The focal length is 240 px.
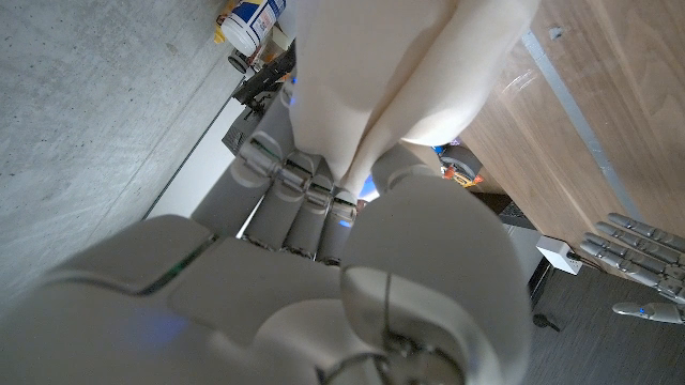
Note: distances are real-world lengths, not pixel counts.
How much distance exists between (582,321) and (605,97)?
6.535ft

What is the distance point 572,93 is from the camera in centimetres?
38.2

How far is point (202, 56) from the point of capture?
1.091m

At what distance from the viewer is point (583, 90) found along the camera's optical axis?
368mm

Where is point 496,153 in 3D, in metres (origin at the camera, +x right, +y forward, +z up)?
(0.416, 0.624, 0.109)

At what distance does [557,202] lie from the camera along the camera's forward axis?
25.10 inches

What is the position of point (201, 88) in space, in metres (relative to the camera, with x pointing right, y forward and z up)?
(-0.765, 1.333, 0.572)

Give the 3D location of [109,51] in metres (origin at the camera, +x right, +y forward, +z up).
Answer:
(-0.593, 0.616, 0.352)

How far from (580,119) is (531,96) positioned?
0.083m

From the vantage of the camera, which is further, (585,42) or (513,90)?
(513,90)

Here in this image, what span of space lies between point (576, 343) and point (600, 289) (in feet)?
1.278

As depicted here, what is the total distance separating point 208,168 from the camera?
6.799 feet

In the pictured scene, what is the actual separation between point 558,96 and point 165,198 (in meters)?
2.432

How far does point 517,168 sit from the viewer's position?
619 millimetres

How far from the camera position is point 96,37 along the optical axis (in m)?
0.561

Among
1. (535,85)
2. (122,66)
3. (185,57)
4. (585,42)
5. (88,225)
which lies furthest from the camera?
(88,225)

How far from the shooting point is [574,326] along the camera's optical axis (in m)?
1.620

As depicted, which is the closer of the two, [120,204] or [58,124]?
[58,124]

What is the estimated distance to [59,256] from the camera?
107.4 cm

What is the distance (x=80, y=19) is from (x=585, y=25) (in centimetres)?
89.3

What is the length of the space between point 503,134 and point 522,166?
0.379 ft

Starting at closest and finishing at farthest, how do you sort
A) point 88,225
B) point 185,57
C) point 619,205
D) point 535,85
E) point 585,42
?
point 585,42 → point 535,85 → point 619,205 → point 185,57 → point 88,225

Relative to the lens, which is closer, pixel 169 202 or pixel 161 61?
pixel 161 61
